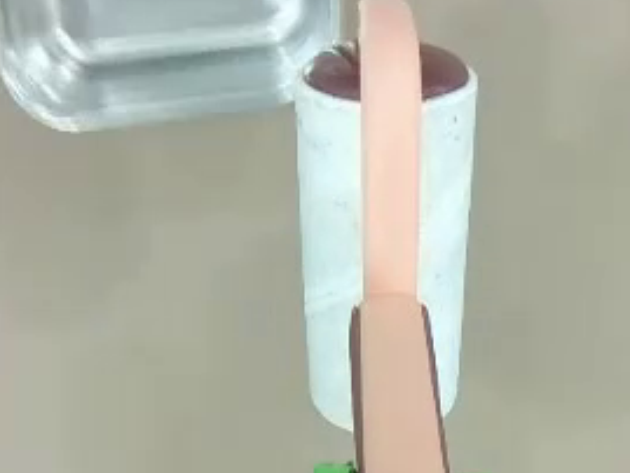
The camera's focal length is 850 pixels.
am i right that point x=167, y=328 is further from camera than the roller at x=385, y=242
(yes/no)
yes
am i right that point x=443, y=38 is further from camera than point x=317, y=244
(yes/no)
yes
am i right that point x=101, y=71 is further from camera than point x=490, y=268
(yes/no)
no
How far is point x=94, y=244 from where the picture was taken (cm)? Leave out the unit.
39.5
